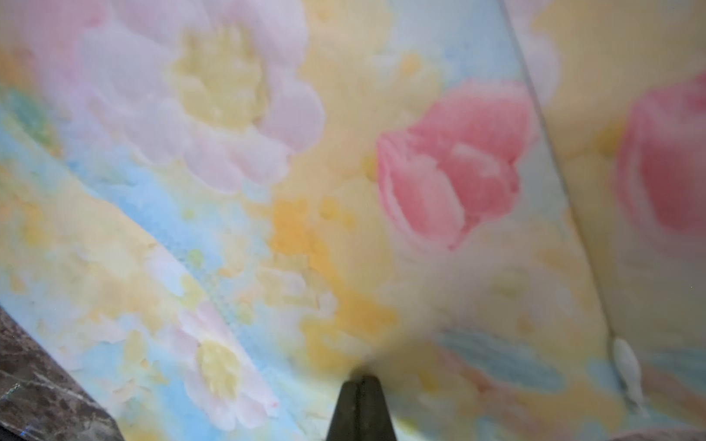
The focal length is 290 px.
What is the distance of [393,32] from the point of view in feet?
0.204

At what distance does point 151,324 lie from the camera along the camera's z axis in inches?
4.66

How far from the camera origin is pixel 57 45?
3.38 inches

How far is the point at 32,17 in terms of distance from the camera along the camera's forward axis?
8.5cm

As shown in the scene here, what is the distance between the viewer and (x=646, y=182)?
5.9 centimetres

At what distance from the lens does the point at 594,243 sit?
6.5cm

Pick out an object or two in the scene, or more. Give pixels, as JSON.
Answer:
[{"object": "marble table", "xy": [13, 367]}]

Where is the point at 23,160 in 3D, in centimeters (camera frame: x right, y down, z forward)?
(-11.5, -1.9, 10.6)

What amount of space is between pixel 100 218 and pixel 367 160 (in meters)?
0.101

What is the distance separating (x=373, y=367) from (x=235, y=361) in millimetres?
55

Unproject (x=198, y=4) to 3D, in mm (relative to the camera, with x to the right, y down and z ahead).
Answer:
(-36, -48, 72)

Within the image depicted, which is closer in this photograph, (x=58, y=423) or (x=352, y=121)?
(x=352, y=121)

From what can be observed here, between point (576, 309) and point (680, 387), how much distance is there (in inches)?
1.27

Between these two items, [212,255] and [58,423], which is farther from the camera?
[58,423]

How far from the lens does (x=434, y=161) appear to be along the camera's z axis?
0.223ft

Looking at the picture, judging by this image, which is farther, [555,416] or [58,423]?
[58,423]

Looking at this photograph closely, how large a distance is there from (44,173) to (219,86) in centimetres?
8.1

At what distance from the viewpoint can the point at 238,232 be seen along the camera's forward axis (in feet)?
0.297
